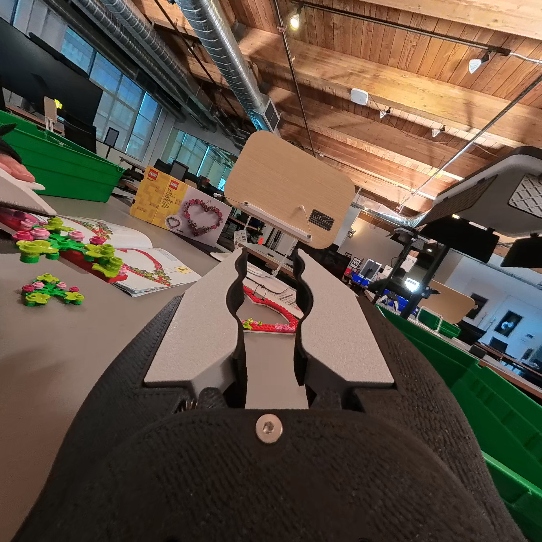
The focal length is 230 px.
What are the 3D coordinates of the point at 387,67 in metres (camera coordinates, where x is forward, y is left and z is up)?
(2.980, -1.526, 2.673)

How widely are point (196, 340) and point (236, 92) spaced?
15.948 ft

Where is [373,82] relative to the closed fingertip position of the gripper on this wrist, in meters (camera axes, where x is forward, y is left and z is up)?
(2.890, -1.370, 2.509)

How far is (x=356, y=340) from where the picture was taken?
75 mm

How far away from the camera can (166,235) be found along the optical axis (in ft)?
1.944

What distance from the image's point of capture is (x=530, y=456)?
0.883 ft

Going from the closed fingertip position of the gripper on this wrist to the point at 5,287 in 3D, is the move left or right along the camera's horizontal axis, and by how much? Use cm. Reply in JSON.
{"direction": "left", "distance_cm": 23.0}

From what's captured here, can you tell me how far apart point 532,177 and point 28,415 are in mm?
610

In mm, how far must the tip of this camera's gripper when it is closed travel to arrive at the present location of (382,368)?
102

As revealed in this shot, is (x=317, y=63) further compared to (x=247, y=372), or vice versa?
(x=317, y=63)

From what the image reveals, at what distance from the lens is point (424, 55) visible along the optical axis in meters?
2.641

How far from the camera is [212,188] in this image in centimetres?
476.4

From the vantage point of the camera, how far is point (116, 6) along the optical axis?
11.783 feet

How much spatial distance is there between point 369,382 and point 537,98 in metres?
4.207

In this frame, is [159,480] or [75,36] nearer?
[159,480]

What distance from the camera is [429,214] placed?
56.6cm

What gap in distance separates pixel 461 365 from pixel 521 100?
3.888 m

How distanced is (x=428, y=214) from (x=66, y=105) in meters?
6.666

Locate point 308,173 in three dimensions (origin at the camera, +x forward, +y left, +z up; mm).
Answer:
(650, -106, 279)

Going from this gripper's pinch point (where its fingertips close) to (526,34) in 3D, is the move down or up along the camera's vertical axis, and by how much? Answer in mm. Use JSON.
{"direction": "up", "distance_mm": 1773}

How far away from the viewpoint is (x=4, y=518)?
0.302ft

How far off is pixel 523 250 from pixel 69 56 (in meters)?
7.964

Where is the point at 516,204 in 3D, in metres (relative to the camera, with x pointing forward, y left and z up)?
(0.328, -0.354, 0.096)

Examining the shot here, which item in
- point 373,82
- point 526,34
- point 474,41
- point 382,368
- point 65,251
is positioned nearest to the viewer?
point 382,368

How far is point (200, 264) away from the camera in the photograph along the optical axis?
51.6 centimetres

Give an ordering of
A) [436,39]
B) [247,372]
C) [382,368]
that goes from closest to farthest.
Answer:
[382,368], [247,372], [436,39]

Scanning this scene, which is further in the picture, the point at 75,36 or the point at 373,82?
the point at 75,36
